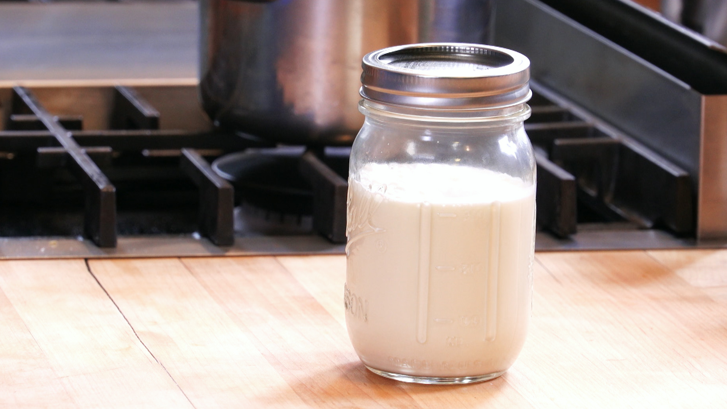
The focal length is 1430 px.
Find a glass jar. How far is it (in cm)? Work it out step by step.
Position in the image: (440, 214)
Edges: (435, 381), (449, 43)
Span in the image = √((449 - 435)² + (381 - 43)²) = 338 px
Physical span ≈ 14.5 cm
Distance from the camera = focal length · physical span / span in the image = 1430 · 14.5 / 338 = 61.3 cm
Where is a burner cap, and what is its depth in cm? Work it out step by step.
Position in the image: (268, 179)
Edges: (218, 158), (312, 196)
Span in the image = √((312 - 218)² + (196 - 158)²) = 101 px
Physical span ≈ 6.4 cm
Distance from the camera = focal length · physical span / span in the image = 1430 · 6.4 / 101 = 90.6 cm
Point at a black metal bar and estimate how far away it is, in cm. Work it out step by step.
Position in the image: (81, 169)
Edges: (22, 86), (116, 244)
Span in the image = √((116 - 22)² + (244 - 86)²) = 184 px
Physical span ≈ 10.2 cm
Distance from the camera = focal length · physical span / span in the image = 1430 · 10.2 / 184 = 79.3 cm
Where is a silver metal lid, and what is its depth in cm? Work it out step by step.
Position in the image: (445, 76)
Edges: (361, 75), (528, 78)
Span in the image = √((528 - 361)² + (78 - 75)²) = 167 px
Physical span ≈ 7.0 cm
Distance from the camera = focal length · physical span / span in the image = 1430 · 7.0 / 167 = 59.9 cm
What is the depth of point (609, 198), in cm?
93.0
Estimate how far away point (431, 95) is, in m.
0.59
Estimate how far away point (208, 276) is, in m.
0.76
